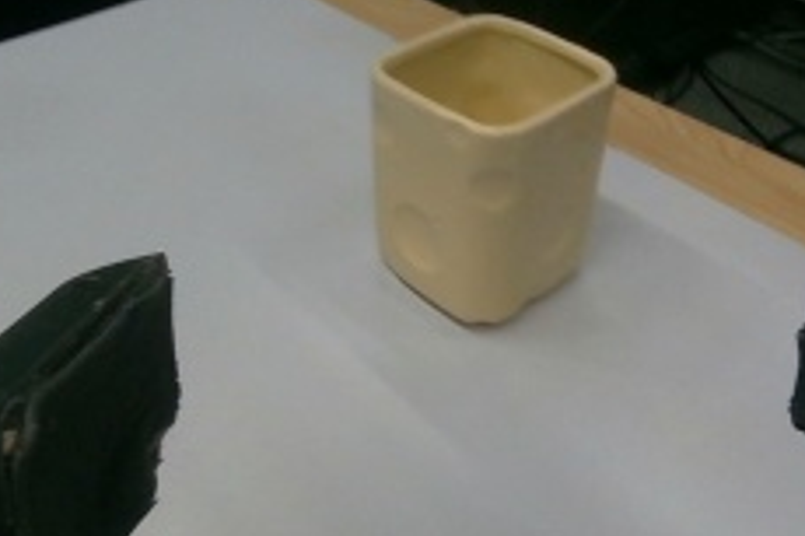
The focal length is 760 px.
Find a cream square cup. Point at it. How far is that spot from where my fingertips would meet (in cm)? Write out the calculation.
Where the fingertips would meet: pixel (468, 299), depth ~ 11.2 cm
Cream square cup: pixel (495, 92), depth ~ 36.1 cm
Forward = object depth - fingertip depth = 36.1 - 11.2 = 24.9 cm
Right of the fingertips ~ 3.2 cm
Down from the fingertips ~ -8.3 cm
Total distance = sqrt(forward**2 + right**2 + down**2) = sqrt(24.9**2 + 3.2**2 + (-8.3)**2) = 26.4 cm
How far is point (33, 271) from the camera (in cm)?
38.0
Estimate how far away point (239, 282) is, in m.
0.373
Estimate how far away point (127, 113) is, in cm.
49.1
